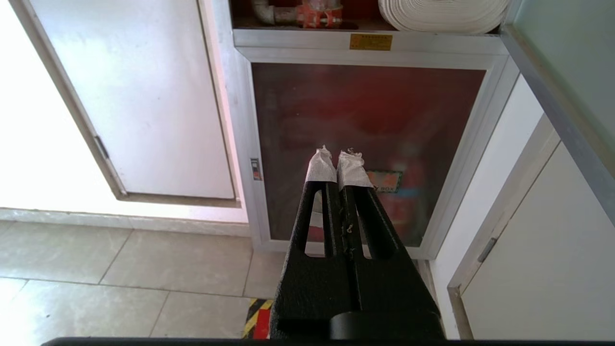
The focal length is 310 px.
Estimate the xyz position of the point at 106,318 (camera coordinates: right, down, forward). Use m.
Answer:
(-0.763, 0.536, 1.158)

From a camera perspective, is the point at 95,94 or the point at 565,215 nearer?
the point at 565,215

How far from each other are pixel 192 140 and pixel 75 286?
2.542ft

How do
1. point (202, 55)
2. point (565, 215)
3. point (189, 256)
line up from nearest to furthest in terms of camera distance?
point (565, 215) < point (202, 55) < point (189, 256)

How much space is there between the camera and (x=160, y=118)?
3.652ft

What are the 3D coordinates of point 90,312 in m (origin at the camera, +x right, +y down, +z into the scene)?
(-0.834, 0.520, 1.175)

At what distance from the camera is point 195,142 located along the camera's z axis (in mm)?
1170

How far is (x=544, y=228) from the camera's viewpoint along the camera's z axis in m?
0.644

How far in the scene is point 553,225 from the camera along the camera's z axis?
0.616 m

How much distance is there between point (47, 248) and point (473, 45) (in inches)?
70.21

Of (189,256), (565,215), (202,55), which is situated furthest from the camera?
(189,256)

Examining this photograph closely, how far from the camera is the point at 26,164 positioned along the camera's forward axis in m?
1.262

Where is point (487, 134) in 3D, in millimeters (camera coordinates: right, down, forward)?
(463, -106, 805)

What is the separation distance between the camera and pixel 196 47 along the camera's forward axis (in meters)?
0.946

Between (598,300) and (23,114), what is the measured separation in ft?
5.493

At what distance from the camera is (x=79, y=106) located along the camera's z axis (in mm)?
1107

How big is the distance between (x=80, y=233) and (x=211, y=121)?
0.907 m

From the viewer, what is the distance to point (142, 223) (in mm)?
1433

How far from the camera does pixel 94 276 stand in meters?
1.278

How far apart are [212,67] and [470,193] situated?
881 millimetres

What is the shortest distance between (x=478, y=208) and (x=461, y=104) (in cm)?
30.6
